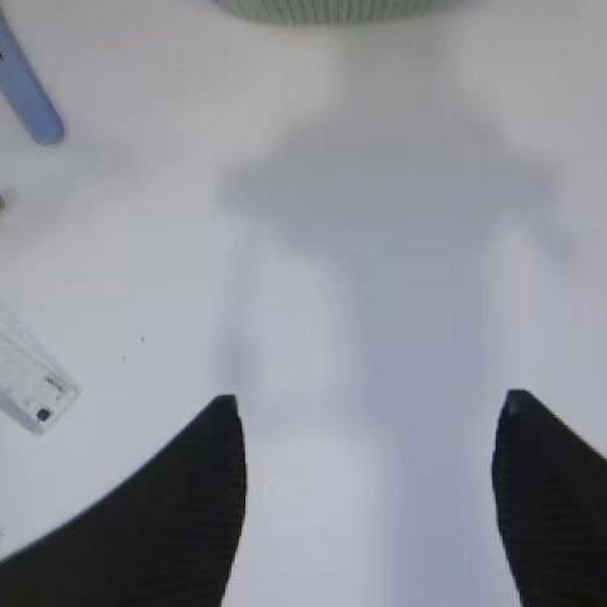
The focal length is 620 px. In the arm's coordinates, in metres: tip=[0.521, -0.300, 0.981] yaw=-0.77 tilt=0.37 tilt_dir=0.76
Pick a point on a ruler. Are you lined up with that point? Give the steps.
Ruler: pixel (5, 372)
Going straight down, the gripper lands at: (352, 308)
Offset right in the image: about -0.169 m
Offset up in the image: about -0.030 m
Image right, in the arm's axes = (cos(yaw), sin(yaw)) = (cos(-0.77), sin(-0.77)) = (0.718, -0.696)
Image up, in the arm's axes = (-sin(yaw), cos(yaw)) = (0.696, 0.718)
Move = offset right * image right + offset up * image up = -0.169 * (0.718, -0.696) + (-0.030) * (0.696, 0.718) = (-0.142, 0.096) m
Goal = tip + move = (0.521, -0.300) + (-0.142, 0.096) = (0.379, -0.204) m
Length of the move = sqrt((-0.142)^2 + 0.096^2) = 0.171 m
Lined up (within 0.02 m)? 0.171 >= 0.02, so no
